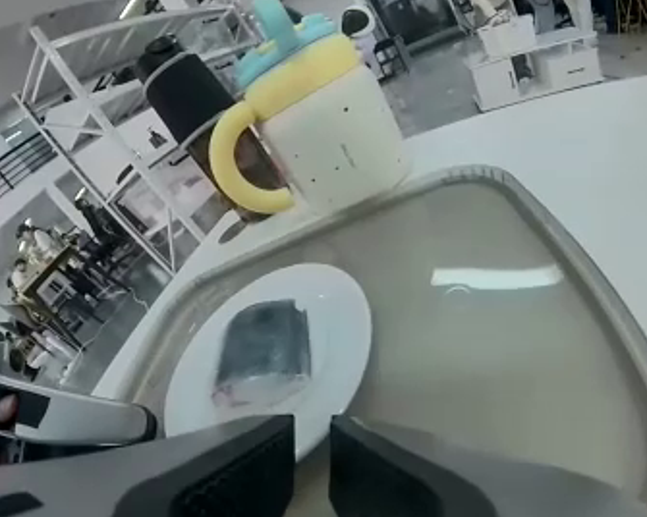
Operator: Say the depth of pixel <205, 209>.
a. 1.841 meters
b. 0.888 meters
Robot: a.
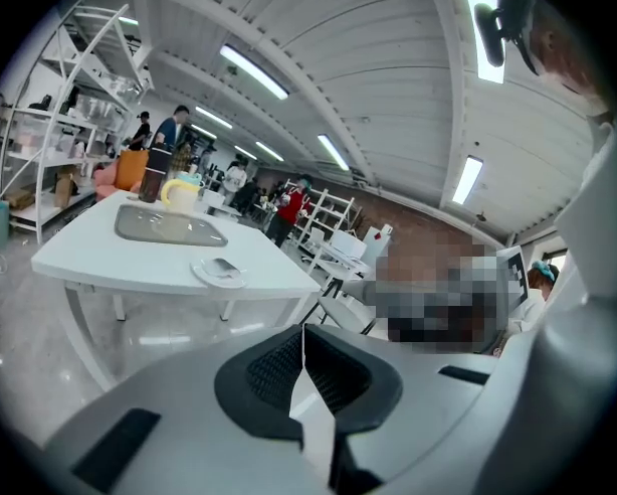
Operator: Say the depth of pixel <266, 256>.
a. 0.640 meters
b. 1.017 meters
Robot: a.
